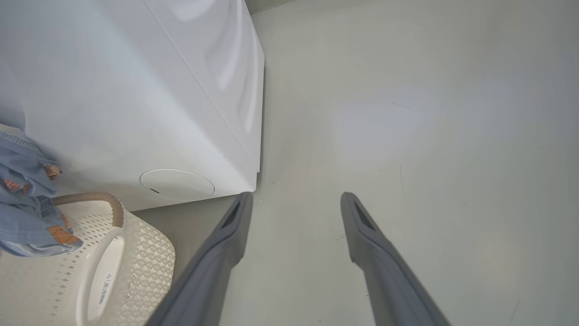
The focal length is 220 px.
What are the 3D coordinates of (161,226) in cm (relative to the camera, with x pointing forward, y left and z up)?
(41.7, 24.4, -12.2)

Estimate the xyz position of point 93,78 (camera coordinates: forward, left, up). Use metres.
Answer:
(0.183, 0.169, 0.073)

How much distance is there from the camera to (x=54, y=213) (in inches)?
11.65

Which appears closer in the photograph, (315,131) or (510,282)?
(510,282)

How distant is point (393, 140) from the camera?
0.38m

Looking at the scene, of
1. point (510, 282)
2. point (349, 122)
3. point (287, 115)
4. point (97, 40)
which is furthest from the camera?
point (287, 115)

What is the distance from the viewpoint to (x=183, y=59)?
0.735 ft

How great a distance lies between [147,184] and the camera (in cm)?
34.3

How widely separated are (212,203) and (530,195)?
48.7cm

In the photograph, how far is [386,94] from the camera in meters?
0.43

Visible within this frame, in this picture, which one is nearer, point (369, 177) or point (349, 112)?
point (369, 177)

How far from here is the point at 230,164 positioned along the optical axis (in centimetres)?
30.6

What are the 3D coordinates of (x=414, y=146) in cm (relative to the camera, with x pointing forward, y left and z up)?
(36.1, -20.5, 2.6)

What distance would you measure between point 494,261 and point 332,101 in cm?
35.8

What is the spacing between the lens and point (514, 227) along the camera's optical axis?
270 mm

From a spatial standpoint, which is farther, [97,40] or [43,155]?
[43,155]

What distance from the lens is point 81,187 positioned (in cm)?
33.8

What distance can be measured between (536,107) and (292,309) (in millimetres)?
488

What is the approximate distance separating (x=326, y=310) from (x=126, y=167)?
0.33 metres

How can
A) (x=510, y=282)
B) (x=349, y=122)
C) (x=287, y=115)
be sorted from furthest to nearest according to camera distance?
(x=287, y=115) → (x=349, y=122) → (x=510, y=282)

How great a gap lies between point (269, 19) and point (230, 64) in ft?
1.68

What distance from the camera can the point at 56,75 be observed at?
0.18m

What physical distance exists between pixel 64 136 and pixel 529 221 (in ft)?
1.87
